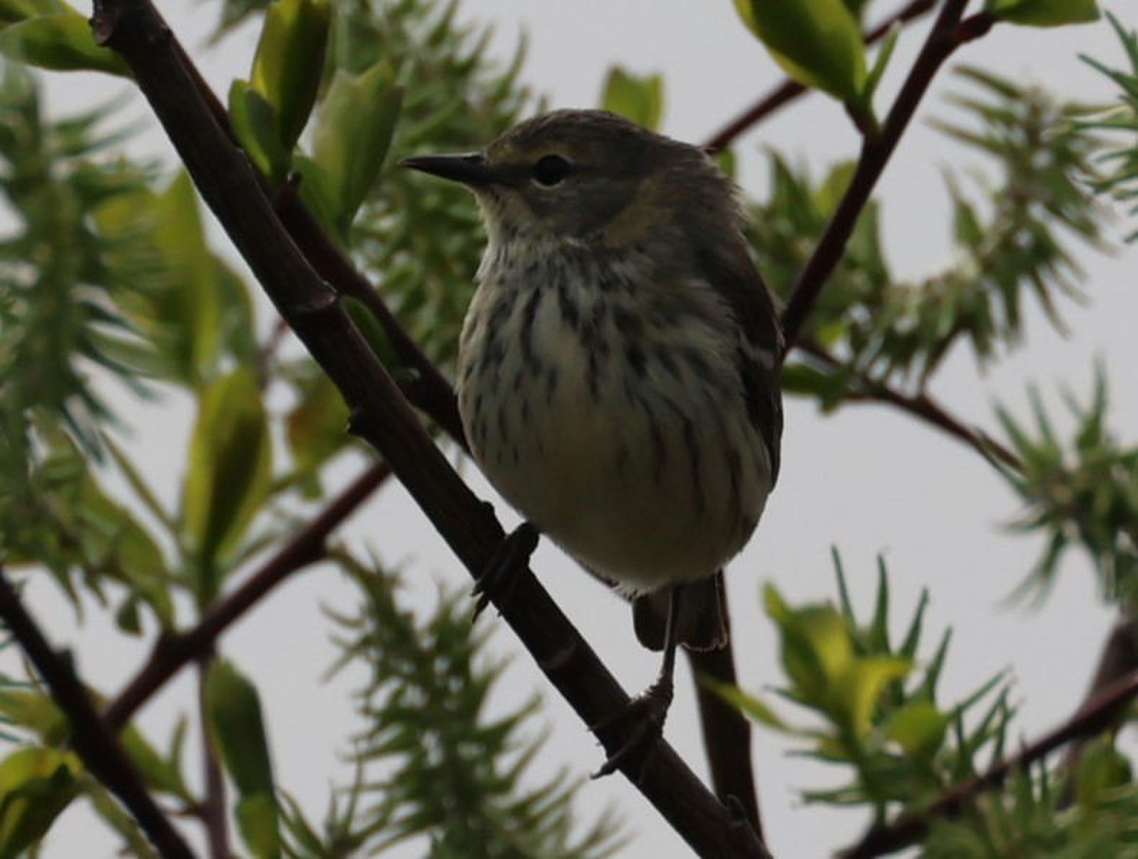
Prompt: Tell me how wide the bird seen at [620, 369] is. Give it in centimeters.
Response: Something like 4.1 centimeters.

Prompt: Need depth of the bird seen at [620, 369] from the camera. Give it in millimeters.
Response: The camera is 354 millimeters from the bird seen at [620, 369].

